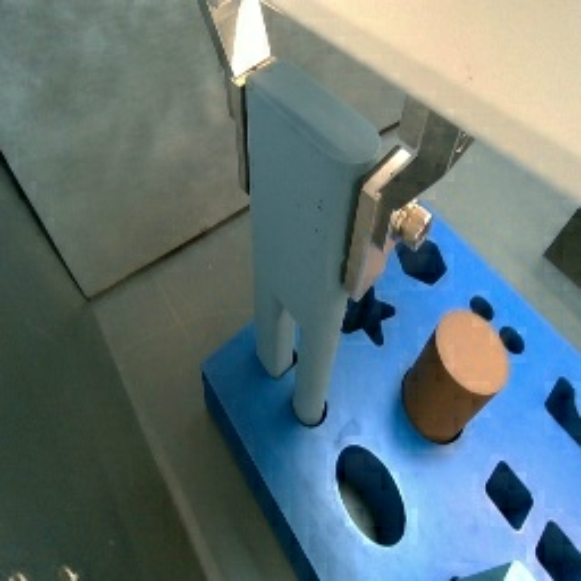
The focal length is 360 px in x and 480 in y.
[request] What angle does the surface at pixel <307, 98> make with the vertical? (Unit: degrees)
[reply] 88 degrees
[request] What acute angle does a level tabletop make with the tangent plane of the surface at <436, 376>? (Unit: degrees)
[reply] 90 degrees
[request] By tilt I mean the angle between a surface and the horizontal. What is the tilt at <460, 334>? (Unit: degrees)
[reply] 1 degree
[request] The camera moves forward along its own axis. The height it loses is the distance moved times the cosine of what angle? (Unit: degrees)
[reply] 39 degrees
